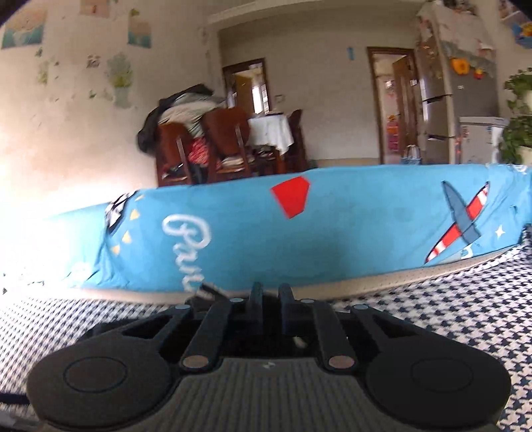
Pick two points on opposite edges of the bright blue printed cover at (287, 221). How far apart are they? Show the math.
Physical size: about 17.2 cm
Edge pixels: (282, 175), (296, 286)
Size in pixels = sqrt((296 - 282)^2 + (286 - 175)^2) = 112 px
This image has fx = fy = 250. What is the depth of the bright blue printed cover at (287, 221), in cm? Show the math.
Depth = focal length * physical size / size in pixels = 250 * 17.2 / 112 = 38.4 cm
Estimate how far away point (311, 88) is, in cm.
339.8
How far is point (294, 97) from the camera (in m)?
3.534
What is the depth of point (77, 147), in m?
1.095
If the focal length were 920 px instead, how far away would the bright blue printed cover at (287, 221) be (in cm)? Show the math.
Depth = focal length * physical size / size in pixels = 920 * 17.2 / 112 = 141.3 cm
